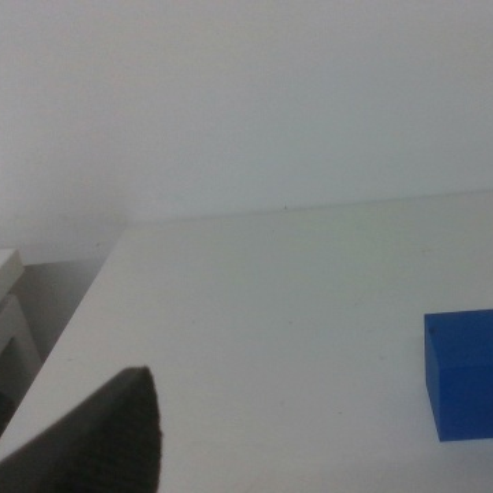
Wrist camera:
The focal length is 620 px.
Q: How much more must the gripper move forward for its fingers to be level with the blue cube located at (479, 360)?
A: In the pointing direction, the distance still to close between the jaws and the blue cube located at (479, 360) is 7.2 in.
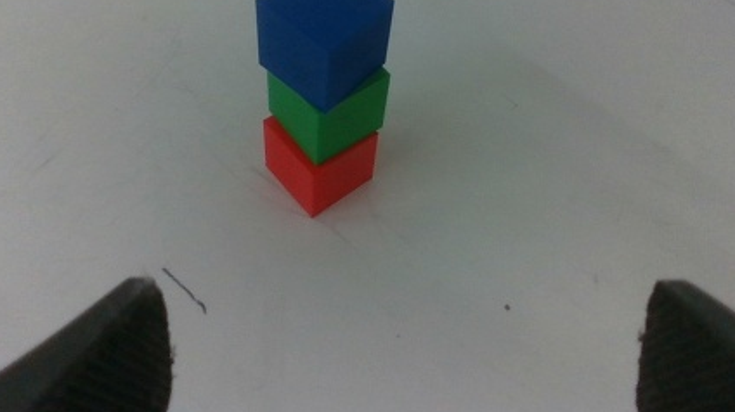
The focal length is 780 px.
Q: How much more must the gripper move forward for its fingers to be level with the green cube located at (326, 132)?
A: In the pointing direction, the distance still to close between the jaws and the green cube located at (326, 132) is 11.8 in.
